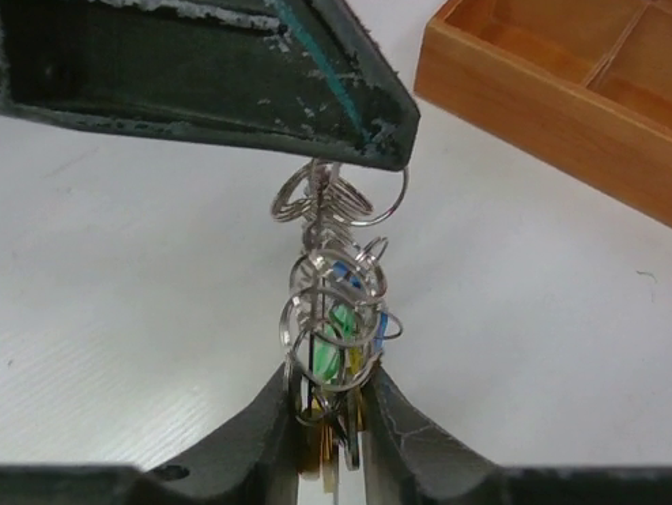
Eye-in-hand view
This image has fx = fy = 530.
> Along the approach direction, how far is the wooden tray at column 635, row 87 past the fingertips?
0.226 m.
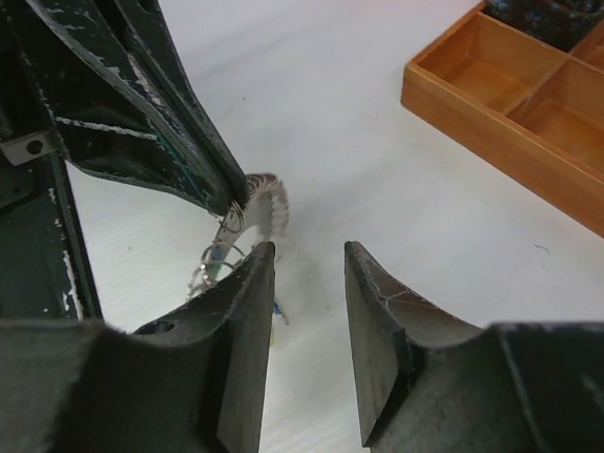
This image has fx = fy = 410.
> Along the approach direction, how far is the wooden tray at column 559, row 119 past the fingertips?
0.186 m.
